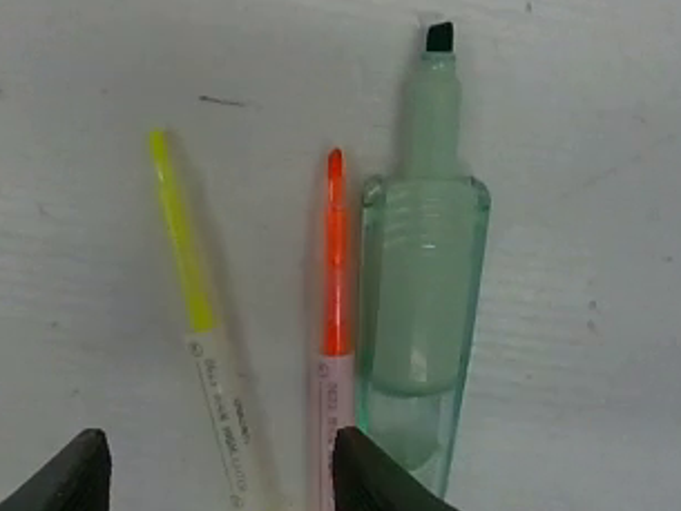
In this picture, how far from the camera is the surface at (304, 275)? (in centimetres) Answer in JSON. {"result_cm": 20.2}
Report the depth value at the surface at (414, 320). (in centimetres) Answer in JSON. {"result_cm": 19.3}
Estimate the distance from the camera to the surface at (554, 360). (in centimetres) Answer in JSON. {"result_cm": 21.2}
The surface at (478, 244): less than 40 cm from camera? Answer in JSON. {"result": true}
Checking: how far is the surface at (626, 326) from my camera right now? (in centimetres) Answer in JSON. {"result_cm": 21.2}
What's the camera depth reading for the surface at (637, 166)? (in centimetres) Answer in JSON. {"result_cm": 20.3}
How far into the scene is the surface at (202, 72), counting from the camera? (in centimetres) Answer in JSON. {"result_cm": 18.8}
